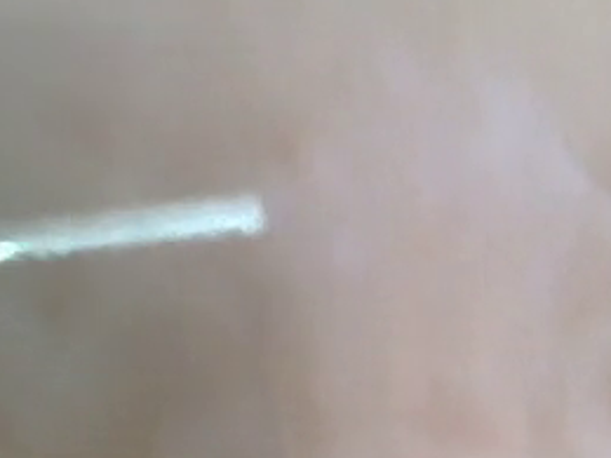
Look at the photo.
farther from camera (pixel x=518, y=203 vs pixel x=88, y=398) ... pixel x=518, y=203
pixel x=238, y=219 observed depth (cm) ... 8.2
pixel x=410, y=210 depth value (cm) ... 9.4
